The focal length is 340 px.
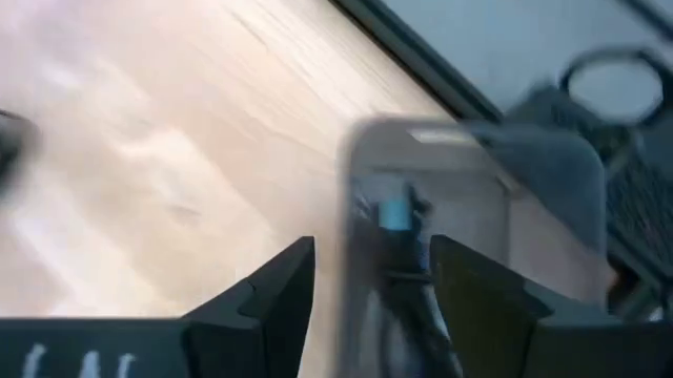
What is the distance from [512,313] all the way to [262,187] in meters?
0.21

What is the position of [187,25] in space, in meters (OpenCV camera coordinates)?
(-0.119, -0.133, 0.270)

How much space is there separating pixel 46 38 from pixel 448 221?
0.35 meters

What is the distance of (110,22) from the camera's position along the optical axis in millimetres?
271

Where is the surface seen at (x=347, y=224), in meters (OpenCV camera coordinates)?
(0.008, 0.024, 0.251)

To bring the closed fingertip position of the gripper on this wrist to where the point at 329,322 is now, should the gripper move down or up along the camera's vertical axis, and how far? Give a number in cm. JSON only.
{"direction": "down", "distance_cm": 7.6}

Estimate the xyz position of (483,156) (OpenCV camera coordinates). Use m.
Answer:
(0.109, -0.026, 0.253)

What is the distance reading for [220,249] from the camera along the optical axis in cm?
25.0

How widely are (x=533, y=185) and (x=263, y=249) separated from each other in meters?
0.20

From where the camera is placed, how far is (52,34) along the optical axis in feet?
0.89

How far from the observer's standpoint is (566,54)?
0.867 ft

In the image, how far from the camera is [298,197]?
0.25 m

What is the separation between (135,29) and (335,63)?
6.45 inches

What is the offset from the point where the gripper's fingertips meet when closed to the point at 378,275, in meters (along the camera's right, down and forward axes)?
(0.019, 0.042, 0.136)

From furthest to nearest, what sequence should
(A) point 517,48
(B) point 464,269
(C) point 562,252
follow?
(A) point 517,48 → (C) point 562,252 → (B) point 464,269

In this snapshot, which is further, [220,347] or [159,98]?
[159,98]

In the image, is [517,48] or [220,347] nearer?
[220,347]

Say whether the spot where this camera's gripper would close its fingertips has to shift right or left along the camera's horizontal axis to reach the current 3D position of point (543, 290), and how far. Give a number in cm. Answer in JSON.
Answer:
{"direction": "right", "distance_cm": 3.1}

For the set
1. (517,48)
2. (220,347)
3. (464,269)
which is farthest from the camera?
(517,48)

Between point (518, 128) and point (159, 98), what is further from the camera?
point (159, 98)

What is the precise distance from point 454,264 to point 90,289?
27.1 cm

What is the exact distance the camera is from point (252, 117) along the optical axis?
0.26m

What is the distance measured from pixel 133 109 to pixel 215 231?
0.12 metres

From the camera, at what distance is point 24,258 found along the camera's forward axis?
250mm

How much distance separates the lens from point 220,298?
65 mm

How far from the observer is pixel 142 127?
26.1cm

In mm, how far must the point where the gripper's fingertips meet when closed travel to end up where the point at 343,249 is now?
142
